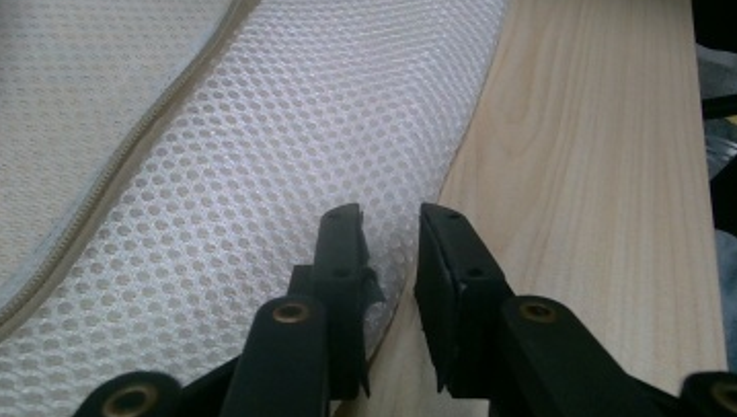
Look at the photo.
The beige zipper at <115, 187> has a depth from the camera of 11.1 cm.
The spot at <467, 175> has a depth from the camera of 14.1 cm.
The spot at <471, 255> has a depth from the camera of 8.0 cm.
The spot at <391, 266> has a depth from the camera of 10.3 cm.
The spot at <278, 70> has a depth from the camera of 13.9 cm.
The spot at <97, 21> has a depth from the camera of 13.3 cm.
